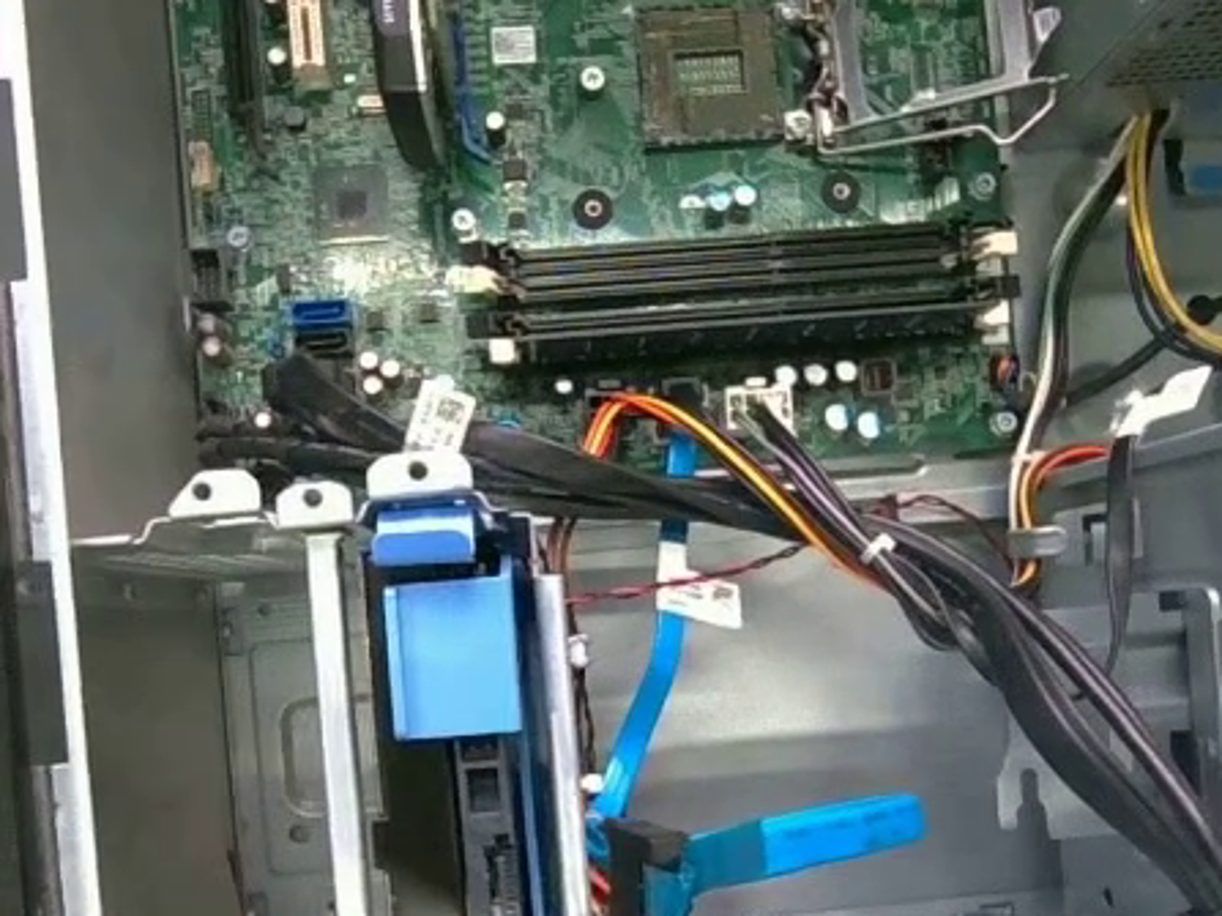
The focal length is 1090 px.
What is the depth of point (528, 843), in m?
0.19
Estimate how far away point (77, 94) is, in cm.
23.9
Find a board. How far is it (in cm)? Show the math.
Pixel: (559, 31)
Opposite edges: (189, 203), (1001, 203)
Apparent size = 1001 - 189 = 812 px
Physical size ~ 24.2 cm
Depth = focal length * physical size / apparent size = 1090 * 24.2 / 812 = 32.5 cm
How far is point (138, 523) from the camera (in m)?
0.26
